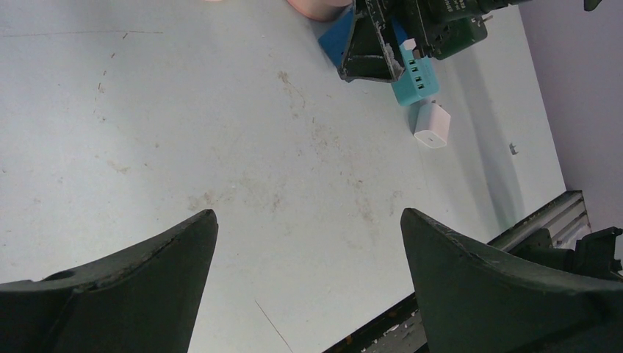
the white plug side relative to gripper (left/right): right
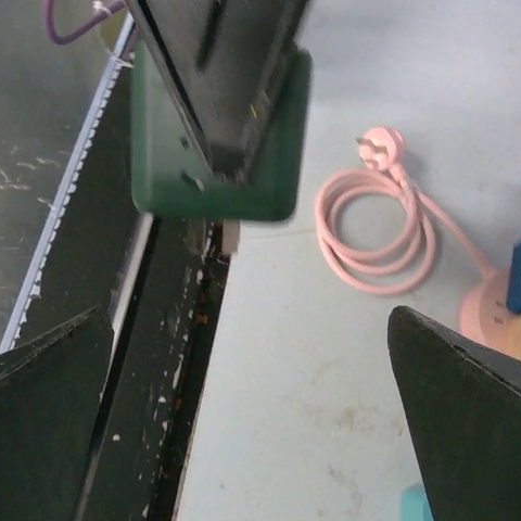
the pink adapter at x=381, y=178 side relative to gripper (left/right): right
